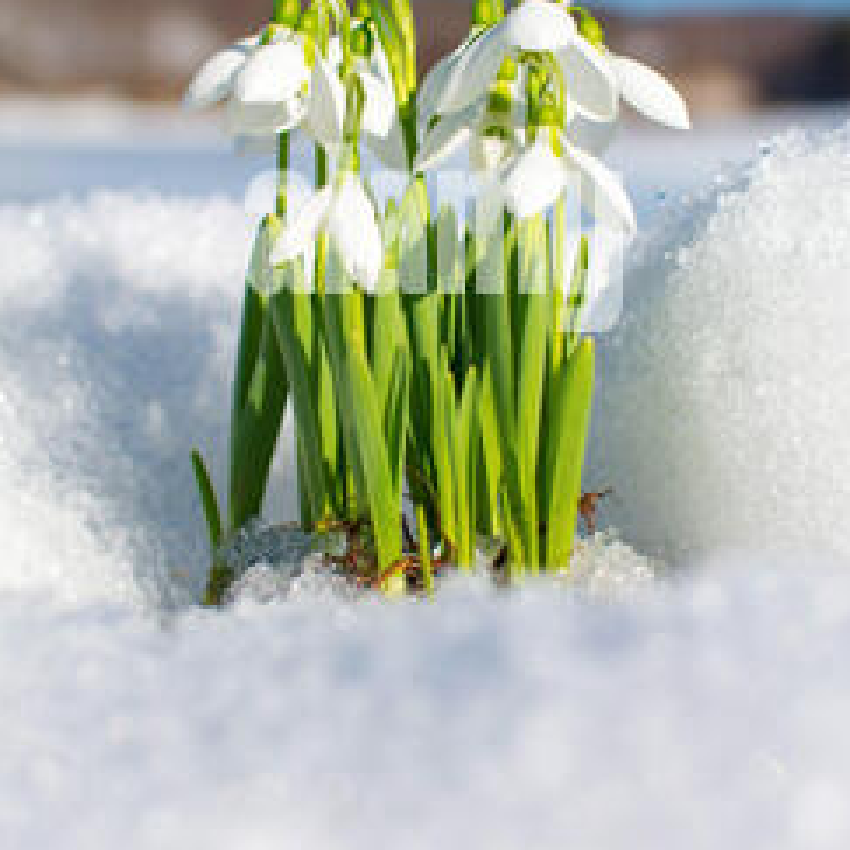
how far between the snowdrop flower at [571, 61] and the green leaf at [365, 425]
Measure in centimetres. Answer in JSON. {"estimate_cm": 8.3}
How far does the green leaf at [365, 425] extend at its longest (centimetres)? Answer in JSON. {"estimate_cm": 5.5}
Give an estimate of the overall length of the snowdrop flower at [571, 61]. Measure in centimetres. Answer in JSON. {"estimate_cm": 4.4}
How far should the jaws open to grab the green leaf at [365, 425] (centimetres)? Answer in JSON. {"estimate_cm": 0.7}
Give me the longest visible dimension of the white snowdrop petal at [355, 232]. Measure in centimetres. Answer in JSON. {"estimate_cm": 2.1}
How much does the narrow green leaf at [568, 452] measure along its longest side (centimetres)? Answer in JSON. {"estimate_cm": 4.5}
How far is the narrow green leaf at [568, 452] from me, looking through this camera (centimetres)? Answer in JSON. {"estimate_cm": 43.4}
